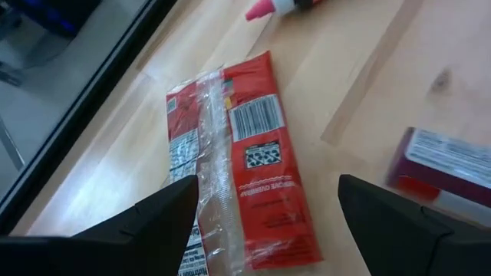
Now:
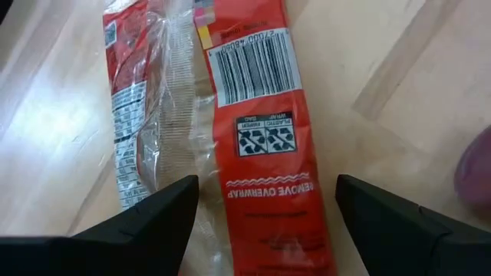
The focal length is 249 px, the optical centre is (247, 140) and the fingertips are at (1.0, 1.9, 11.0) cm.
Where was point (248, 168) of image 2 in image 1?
[252, 175]
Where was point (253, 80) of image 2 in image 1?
[255, 124]
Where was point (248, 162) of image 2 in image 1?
[252, 171]
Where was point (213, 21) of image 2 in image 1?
[233, 94]
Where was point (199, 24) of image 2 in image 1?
[224, 96]
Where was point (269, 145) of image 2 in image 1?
[265, 160]
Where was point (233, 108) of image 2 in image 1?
[243, 141]
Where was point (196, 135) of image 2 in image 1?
[222, 159]
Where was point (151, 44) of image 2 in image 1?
[199, 107]
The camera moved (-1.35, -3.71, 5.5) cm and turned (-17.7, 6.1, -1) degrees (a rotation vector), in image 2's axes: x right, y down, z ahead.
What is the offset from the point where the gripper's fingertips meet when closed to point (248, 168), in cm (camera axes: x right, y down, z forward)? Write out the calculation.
Same point in image 1: (252, 175)
Lens distortion: small
Without the rotation = (252, 175) rotated by (17.7, -6.1, 1) degrees = (225, 97)
Parallax in y = 97 - 168 = -71 px
Pixels from centre = 97 - 140 = -43 px
Depth = (focal length · move down - pixels from centre · move ahead) / parallax = (249 · (-3.71) - (-43) · 5.5) / (-71) = (-923.79 - (-236.5)) / (-71) = -687.29 / (-71) = 9.7 cm
Right of the camera = (x - centre x) · depth / focal length = (248 - 247) · 9.7 / 249 = 0.0 cm
Down from the camera = (y - centre y) · depth / focal length = (168 - 140) · 9.7 / 249 = 1.1 cm
From the fingertips = (right, down, depth) - fingertips = (0.0, 1.1, 9.7) - (1.0, 1.9, 11.0) = (-1.0, -0.8, -1.3) cm
Is that point where the fingertips would close? maybe
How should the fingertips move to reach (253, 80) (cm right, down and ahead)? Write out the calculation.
Same point in image 1: (255, 124)
Lens distortion: small
Without the rotation = (255, 124) rotated by (17.7, -6.1, 1) degrees = (229, 42)
Parallax in y = 42 - 80 = -38 px
Pixels from centre = 42 - 140 = -98 px
Depth = (focal length · move down - pixels from centre · move ahead) / parallax = (249 · (-3.71) - (-98) · 5.5) / (-38) = (-923.79 - (-539)) / (-38) = -384.79 / (-38) = 10.1 cm
Right of the camera = (x - centre x) · depth / focal length = (253 - 247) · 10.1 / 249 = 0.2 cm
Down from the camera = (y - centre y) · depth / focal length = (80 - 140) · 10.1 / 249 = -2.4 cm
From the fingertips = (right, down, depth) - fingertips = (0.2, -2.4, 10.1) - (1.0, 1.9, 11.0) = (-0.8, -4.3, -0.9) cm
Is that point where the fingertips would close? no
